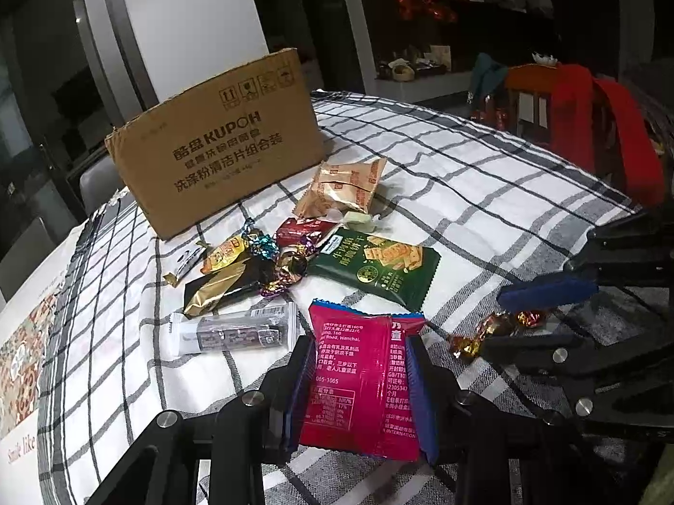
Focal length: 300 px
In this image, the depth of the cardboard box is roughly 28.0 centimeters.
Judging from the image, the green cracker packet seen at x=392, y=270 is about 8.4 centimeters long.
